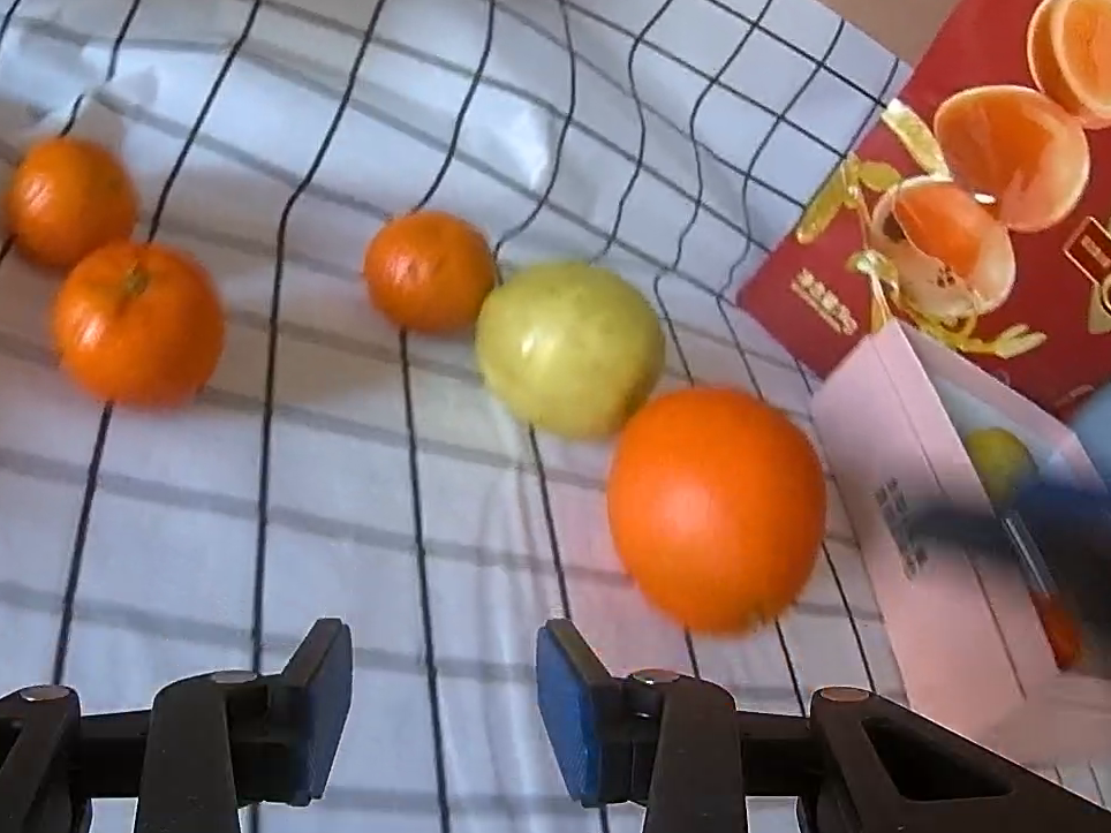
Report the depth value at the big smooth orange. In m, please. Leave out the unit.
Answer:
0.236
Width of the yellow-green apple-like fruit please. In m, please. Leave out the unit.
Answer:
0.060
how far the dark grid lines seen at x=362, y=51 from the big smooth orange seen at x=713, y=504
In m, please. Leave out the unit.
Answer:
0.222
